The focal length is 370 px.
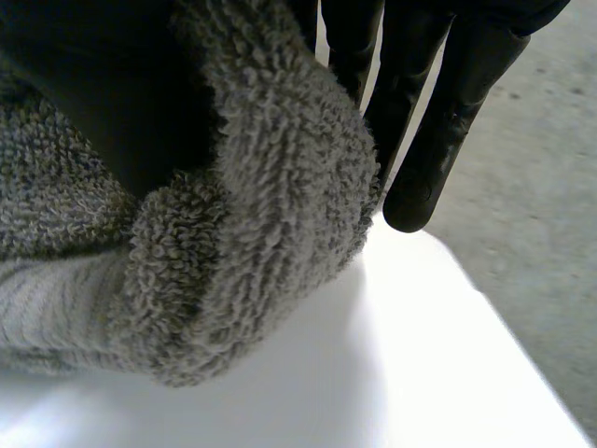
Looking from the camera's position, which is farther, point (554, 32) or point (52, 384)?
point (554, 32)

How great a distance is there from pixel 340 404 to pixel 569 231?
0.518 meters

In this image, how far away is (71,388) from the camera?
4.72 inches

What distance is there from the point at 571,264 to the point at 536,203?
11.2 centimetres

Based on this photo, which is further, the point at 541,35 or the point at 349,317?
the point at 541,35

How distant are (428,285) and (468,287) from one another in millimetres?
67

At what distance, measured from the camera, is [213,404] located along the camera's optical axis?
0.445 feet

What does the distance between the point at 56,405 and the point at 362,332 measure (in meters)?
0.154

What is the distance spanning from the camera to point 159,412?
0.125 m

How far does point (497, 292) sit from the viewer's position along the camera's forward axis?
55.9 centimetres

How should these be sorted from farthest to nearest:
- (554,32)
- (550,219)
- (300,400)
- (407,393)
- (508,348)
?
1. (550,219)
2. (554,32)
3. (508,348)
4. (407,393)
5. (300,400)

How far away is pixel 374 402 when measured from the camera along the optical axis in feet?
0.550

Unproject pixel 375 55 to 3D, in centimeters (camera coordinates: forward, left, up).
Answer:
(47.5, -10.4, 21.5)

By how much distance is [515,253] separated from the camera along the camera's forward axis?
0.536 metres

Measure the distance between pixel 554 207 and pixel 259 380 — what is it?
20.64 inches

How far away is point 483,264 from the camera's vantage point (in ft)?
1.797

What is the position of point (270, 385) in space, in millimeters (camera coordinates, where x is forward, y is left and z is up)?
(153, 11, -69)

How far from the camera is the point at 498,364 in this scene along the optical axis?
245 millimetres

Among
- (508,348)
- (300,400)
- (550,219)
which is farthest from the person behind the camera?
(550,219)

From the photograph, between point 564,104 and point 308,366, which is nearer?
point 308,366

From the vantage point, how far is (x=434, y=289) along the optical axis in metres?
0.326

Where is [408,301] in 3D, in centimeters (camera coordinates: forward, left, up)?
(28.0, -8.6, -6.2)

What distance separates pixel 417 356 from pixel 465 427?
0.047 m
